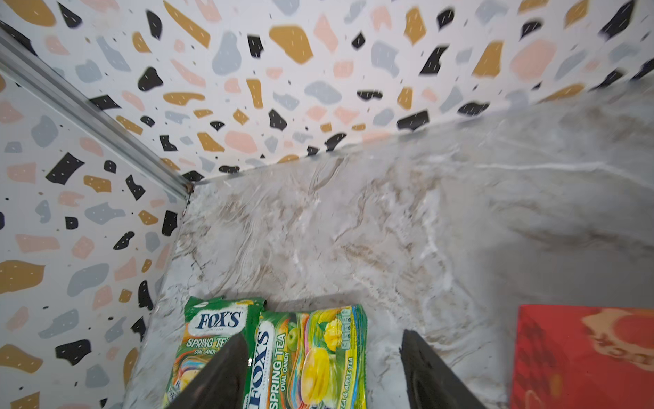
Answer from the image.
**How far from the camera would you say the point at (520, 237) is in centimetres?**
29.5 cm

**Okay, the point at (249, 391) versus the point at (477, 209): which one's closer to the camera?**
The point at (249, 391)

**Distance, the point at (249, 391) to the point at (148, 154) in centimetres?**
45.9 cm

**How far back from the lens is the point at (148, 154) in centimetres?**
47.9 cm

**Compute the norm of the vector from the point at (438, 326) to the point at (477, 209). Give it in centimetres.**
16.1 cm

